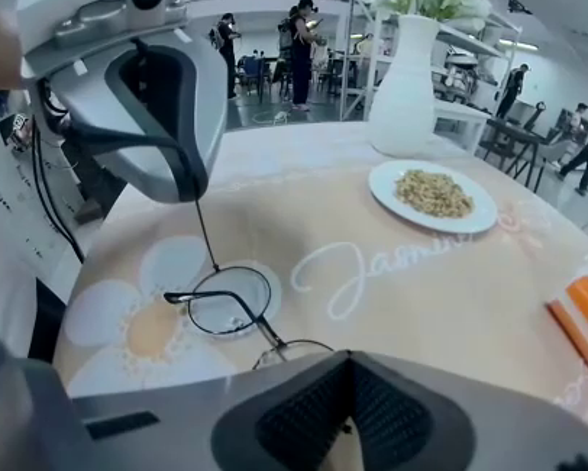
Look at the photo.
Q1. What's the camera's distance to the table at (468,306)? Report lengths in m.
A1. 0.114

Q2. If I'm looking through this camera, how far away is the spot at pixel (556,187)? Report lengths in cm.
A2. 164.1

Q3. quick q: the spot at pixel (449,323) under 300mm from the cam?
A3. Yes.

